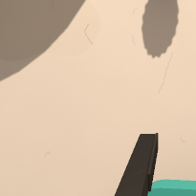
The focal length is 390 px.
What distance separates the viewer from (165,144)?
21.0 cm

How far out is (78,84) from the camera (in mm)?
225

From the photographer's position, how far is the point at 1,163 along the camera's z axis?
23.8 cm

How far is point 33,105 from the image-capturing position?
0.233 meters

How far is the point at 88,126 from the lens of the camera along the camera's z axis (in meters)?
0.223

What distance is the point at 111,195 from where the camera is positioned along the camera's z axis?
8.64 inches

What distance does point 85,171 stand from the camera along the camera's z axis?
0.224 metres
